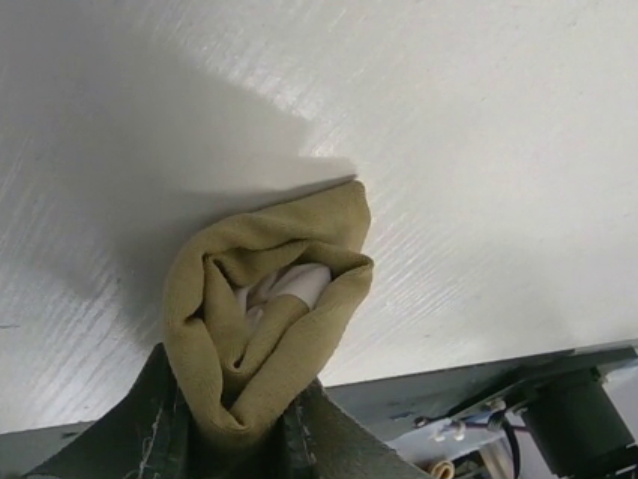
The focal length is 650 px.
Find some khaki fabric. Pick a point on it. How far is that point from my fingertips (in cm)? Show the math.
Where the fingertips would meet: at (241, 358), depth ≈ 14.9 cm
Khaki fabric: at (240, 374), depth ≈ 11.6 cm
Ahead = object depth − fingertip depth = 11.6 − 14.9 = -3.3 cm
Right of the fingertips ≈ 0.0 cm
Down from the fingertips ≈ -0.1 cm
Distance = √(ahead² + right² + down²) = √((-3.3)² + 0.0² + (-0.1)²) = 3.3 cm
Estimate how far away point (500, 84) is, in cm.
11.6
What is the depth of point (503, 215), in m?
0.170
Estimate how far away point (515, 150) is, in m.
0.140
